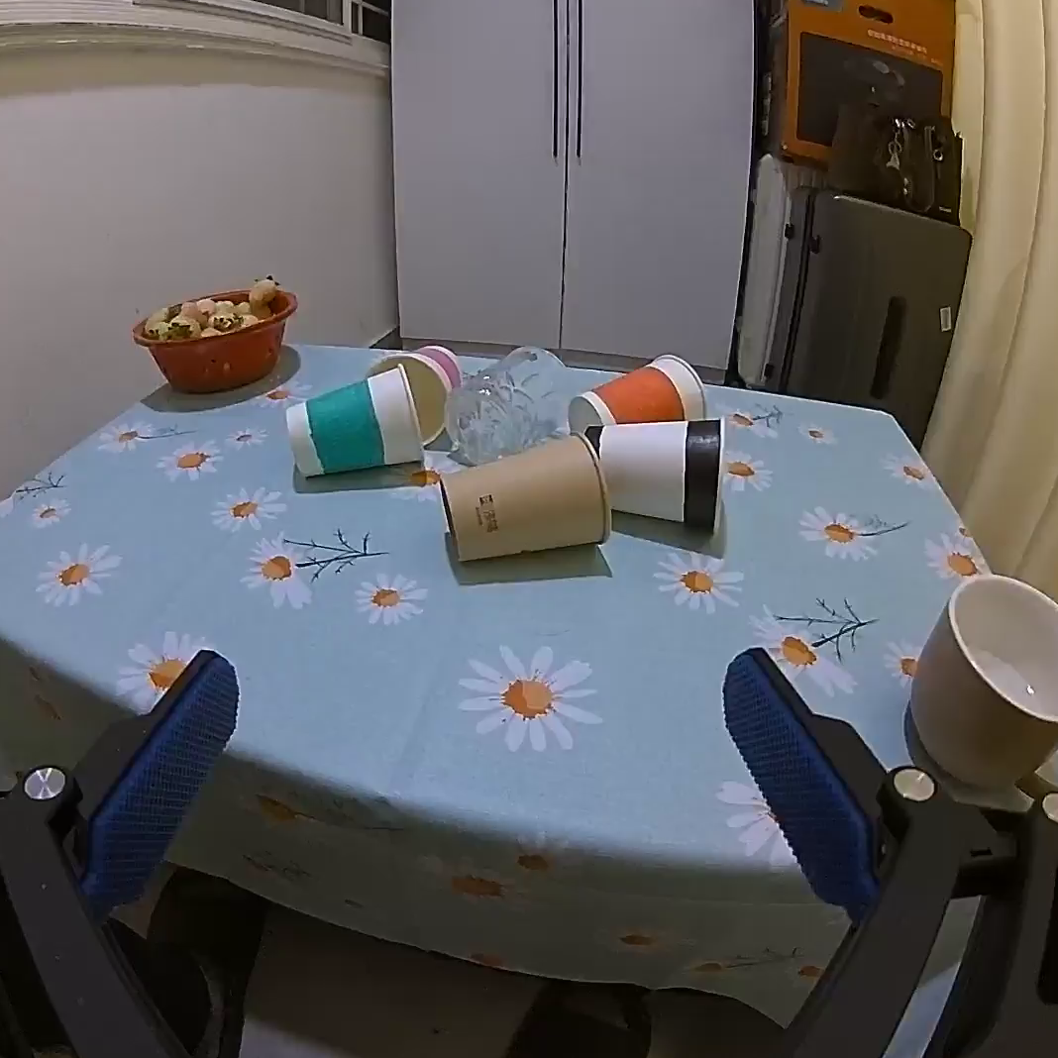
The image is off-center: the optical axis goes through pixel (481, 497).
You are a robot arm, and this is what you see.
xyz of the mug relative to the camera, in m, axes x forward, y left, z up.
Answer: (0.177, -0.208, -0.074)
